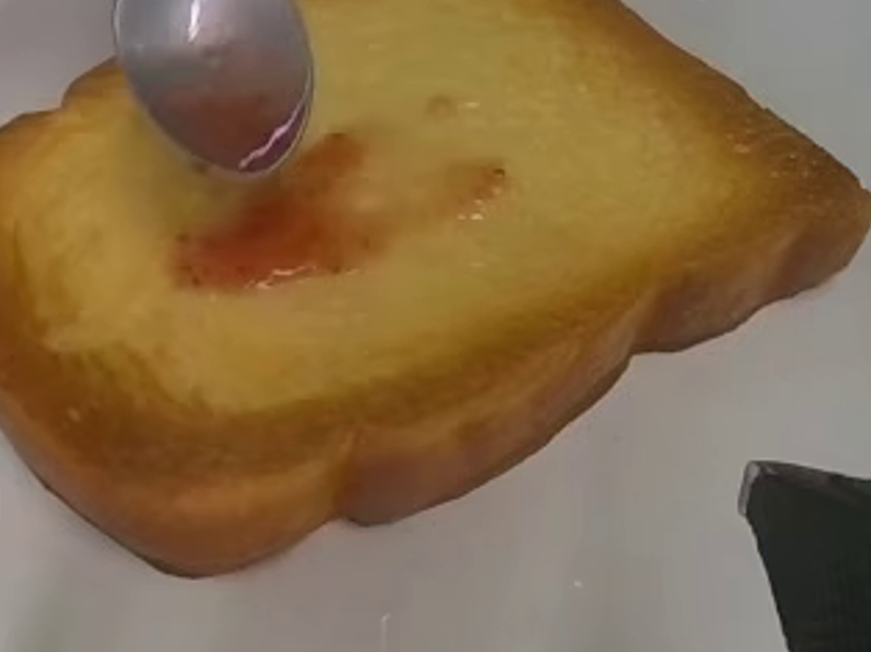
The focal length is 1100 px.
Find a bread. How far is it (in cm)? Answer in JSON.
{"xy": [531, 198], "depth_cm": 17.6}
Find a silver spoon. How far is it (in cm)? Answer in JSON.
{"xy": [209, 31], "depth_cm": 15.3}
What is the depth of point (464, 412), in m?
0.156
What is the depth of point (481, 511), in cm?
17.0
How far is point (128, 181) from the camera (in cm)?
18.8
